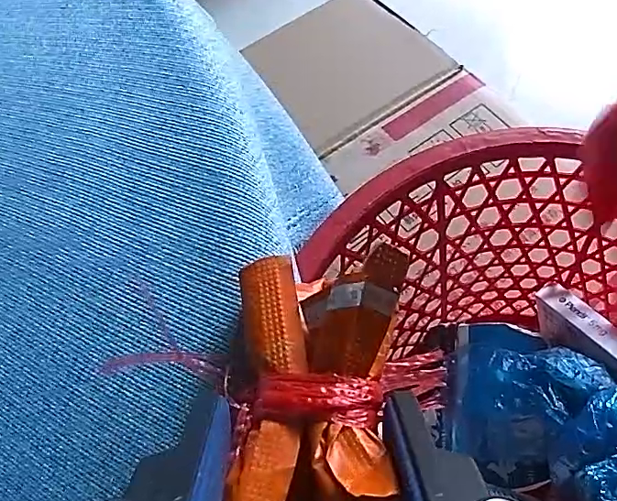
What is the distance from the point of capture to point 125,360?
0.15 meters

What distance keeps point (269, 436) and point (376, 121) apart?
0.33 m

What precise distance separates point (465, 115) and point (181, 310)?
31.2 cm

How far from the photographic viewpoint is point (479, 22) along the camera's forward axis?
3.397ft

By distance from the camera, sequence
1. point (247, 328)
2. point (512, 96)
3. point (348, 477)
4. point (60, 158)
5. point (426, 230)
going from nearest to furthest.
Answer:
1. point (348, 477)
2. point (247, 328)
3. point (60, 158)
4. point (426, 230)
5. point (512, 96)

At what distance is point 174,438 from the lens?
14.0cm

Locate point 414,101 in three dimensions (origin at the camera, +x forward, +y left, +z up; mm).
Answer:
(409, -80, 113)

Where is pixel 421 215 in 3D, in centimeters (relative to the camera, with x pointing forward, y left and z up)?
(24.0, -4.9, 1.5)

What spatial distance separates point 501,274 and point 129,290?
0.20 metres

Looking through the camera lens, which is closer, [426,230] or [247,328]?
[247,328]

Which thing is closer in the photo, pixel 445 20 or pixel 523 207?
pixel 523 207

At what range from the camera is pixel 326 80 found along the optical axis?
0.42 meters

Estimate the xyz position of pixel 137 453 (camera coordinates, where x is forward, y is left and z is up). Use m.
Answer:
(0.139, 0.046, -0.054)

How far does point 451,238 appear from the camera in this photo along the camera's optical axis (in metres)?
0.26

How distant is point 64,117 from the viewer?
0.20m

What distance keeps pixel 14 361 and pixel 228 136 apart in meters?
0.10

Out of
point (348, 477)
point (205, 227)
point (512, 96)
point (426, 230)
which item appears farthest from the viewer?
point (512, 96)

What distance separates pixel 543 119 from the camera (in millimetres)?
910

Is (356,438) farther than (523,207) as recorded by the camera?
No

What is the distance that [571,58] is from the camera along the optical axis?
96.5cm

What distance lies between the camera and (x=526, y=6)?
1040 mm

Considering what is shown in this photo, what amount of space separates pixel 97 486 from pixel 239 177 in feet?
0.33

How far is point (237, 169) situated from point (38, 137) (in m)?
0.09
